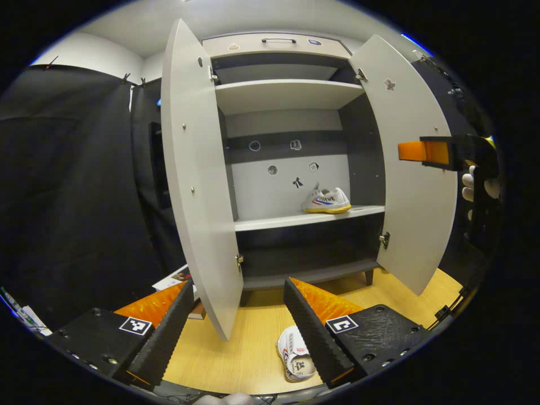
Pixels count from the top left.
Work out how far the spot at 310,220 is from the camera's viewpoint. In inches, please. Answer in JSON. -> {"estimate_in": 17.5}
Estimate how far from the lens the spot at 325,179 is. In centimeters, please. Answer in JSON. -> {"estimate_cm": 70.0}
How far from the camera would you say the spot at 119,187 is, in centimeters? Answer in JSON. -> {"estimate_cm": 65.2}
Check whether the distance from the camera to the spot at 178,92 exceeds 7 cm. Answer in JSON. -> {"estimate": true}
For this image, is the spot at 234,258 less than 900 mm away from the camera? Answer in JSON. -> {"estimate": true}
